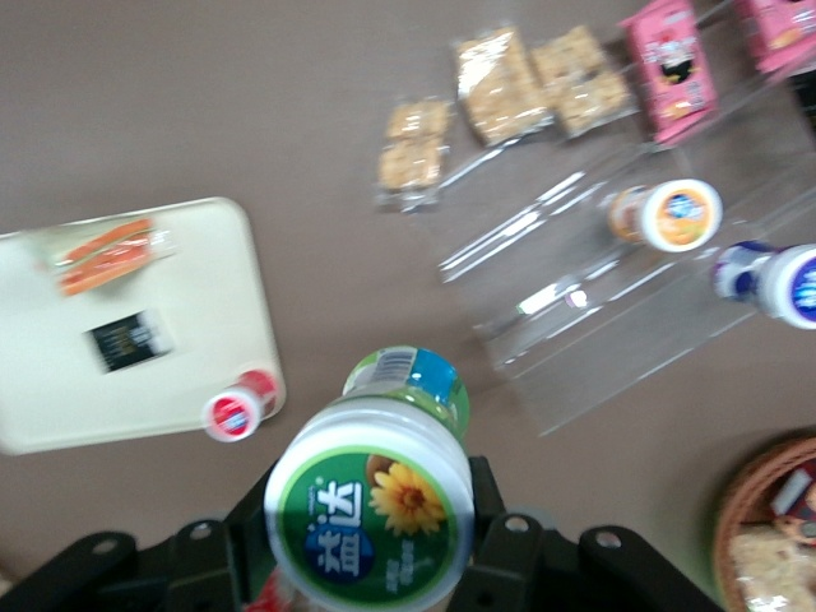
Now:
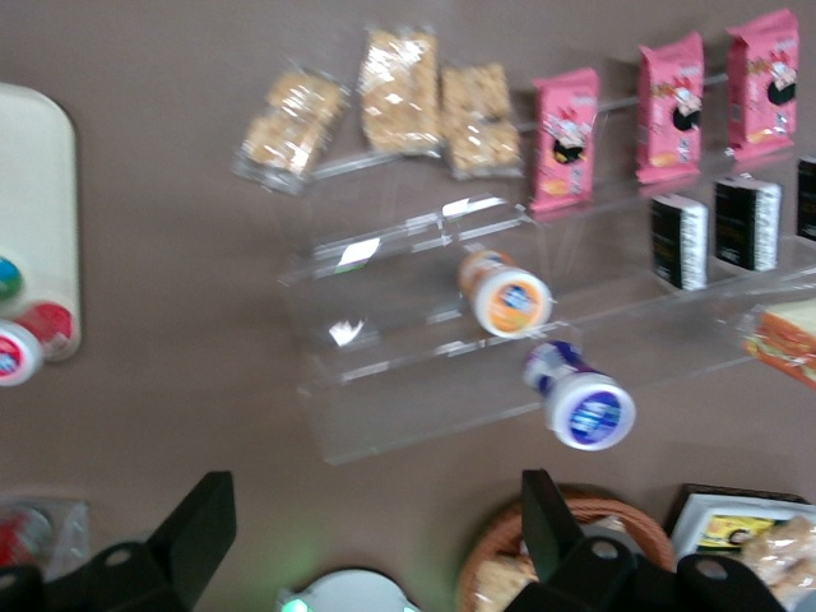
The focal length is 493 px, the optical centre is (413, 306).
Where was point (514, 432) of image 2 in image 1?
[717, 383]
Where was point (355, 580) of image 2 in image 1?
hidden
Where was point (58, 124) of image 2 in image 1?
[232, 219]
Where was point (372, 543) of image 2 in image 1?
hidden
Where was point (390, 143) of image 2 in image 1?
[504, 128]
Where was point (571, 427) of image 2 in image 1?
[799, 306]
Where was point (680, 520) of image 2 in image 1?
out of view
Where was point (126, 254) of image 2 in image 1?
[305, 309]
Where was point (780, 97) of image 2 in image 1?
out of view
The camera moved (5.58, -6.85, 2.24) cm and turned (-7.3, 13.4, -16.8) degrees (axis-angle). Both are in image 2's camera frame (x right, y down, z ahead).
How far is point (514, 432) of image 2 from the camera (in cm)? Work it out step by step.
Match in image 1: (717, 383)
Lens distortion: small
Corrected for the turn = (717, 383) rotated by (7.3, -13.4, 16.8) degrees = (551, 375)
Disparity in y = 375 - 432 = -57 px
Pixels from centre = 375 - 306 = 69 px
Depth = (focal length * move down - pixels from centre * move ahead) / disparity = (493 * (-6.85) - 69 * 2.24) / (-57) = (-3377.05 - 154.56) / (-57) = -3531.61 / (-57) = 62.0 cm
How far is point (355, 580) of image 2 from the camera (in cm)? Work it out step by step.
Match in image 1: hidden, so can't triangulate
Estimated depth ≈ 66.2 cm
